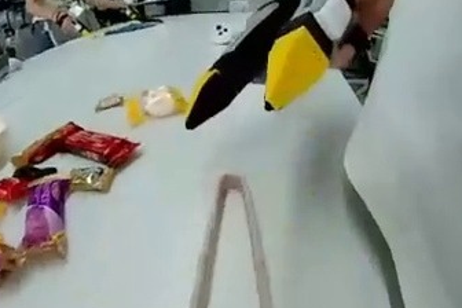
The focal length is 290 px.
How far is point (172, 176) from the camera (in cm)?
22.2
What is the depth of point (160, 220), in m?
0.184
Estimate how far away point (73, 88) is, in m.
0.453
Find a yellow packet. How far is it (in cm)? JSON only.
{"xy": [162, 101], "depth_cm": 30.6}
